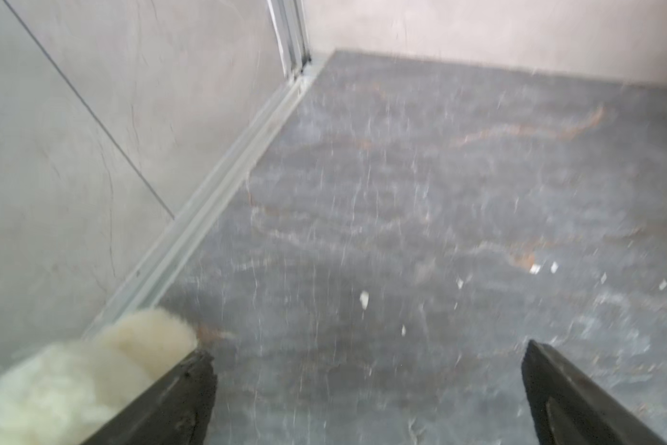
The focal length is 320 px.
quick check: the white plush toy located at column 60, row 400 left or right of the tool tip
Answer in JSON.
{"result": "left"}
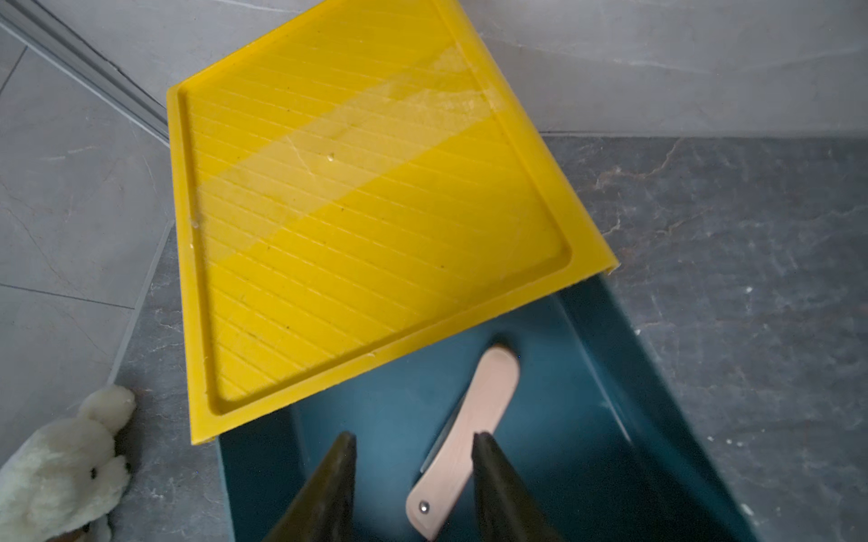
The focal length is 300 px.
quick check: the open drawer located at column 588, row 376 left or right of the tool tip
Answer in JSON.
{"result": "right"}
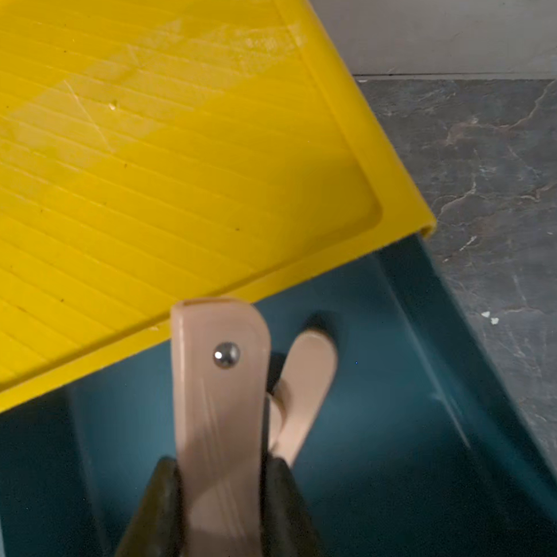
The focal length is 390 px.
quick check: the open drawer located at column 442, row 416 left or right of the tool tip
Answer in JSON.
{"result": "right"}
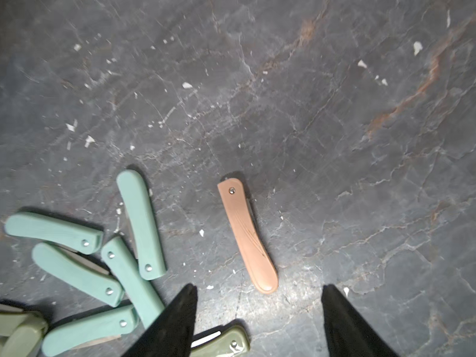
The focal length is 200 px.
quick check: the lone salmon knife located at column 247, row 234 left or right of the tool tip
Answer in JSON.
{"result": "left"}
